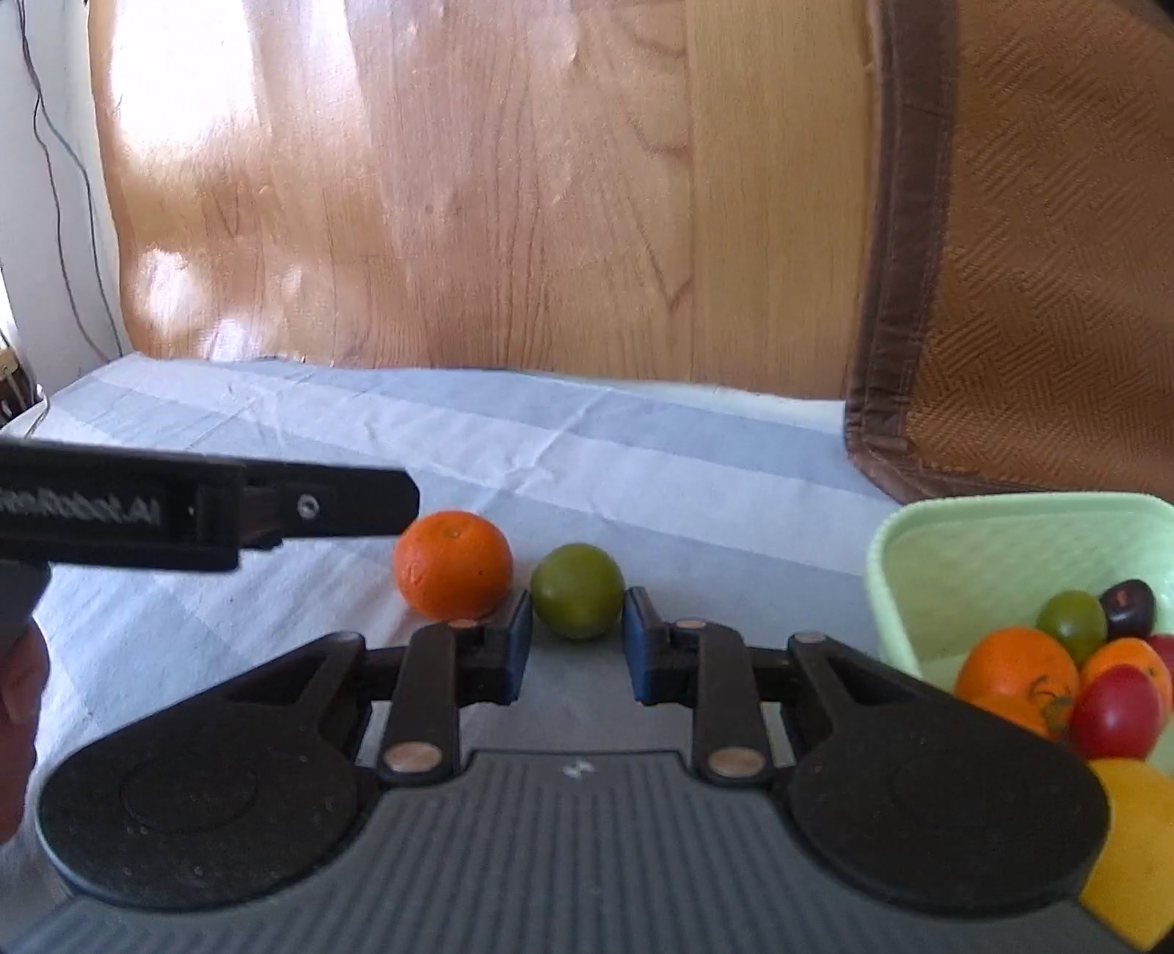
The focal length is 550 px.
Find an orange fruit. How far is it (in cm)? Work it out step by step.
Location: (454, 561)
Edges: (393, 565), (512, 565)
Size in pixels = 512 - 393 = 119 px
Physical size ~ 3.9 cm
Distance from the camera = focal length * physical size / size in pixels = 550 * 3.9 / 119 = 18.0 cm
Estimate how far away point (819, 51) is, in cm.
19.0
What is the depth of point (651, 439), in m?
0.279
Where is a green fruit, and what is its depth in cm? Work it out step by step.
Location: (577, 588)
Edges: (577, 543), (577, 639)
Size in pixels = 639 - 543 = 96 px
Physical size ~ 2.6 cm
Distance from the camera = focal length * physical size / size in pixels = 550 * 2.6 / 96 = 14.9 cm
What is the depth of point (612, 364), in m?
0.345
